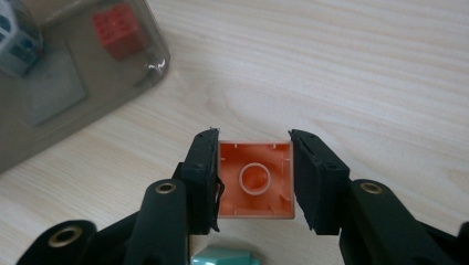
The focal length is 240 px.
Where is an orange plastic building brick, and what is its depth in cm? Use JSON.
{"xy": [254, 186], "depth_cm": 9.3}
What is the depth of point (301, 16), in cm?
19.8
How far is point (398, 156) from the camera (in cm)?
15.7
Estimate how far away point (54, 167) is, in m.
0.183
